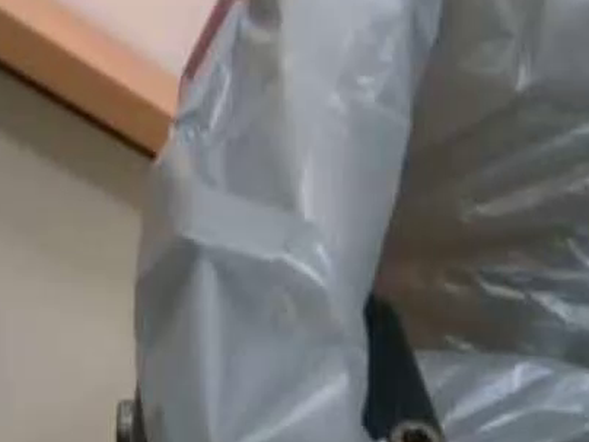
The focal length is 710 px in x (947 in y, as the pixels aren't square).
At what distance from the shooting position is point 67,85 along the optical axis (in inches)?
8.90

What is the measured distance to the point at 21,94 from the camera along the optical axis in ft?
0.772

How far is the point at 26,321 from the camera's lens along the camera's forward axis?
26.0cm

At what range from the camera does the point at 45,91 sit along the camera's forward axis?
9.31 inches

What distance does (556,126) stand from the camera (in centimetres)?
16.1

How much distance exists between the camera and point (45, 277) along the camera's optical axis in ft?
0.848

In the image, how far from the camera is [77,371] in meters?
0.272

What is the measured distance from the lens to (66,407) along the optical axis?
0.899ft

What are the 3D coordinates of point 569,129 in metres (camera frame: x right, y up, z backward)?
(0.058, 0.014, -0.162)

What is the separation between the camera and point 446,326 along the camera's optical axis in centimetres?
17.6

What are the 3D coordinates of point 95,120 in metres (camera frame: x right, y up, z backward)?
(-0.070, 0.026, -0.245)
